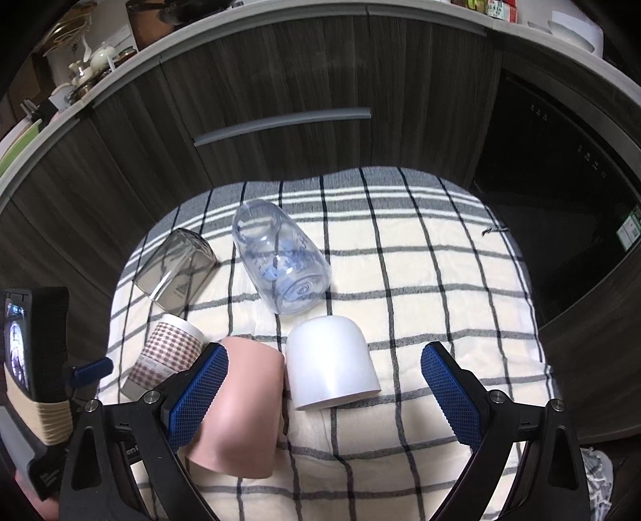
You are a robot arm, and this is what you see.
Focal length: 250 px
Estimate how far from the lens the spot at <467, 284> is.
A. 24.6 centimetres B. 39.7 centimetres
A
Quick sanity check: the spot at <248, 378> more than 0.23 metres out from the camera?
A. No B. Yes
A
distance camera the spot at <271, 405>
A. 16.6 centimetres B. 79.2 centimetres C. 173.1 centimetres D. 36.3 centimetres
A
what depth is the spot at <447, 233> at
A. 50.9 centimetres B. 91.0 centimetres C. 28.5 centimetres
C
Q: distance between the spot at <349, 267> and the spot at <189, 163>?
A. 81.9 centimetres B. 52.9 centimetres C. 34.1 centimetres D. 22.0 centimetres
A
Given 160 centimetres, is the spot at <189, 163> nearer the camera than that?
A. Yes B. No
A
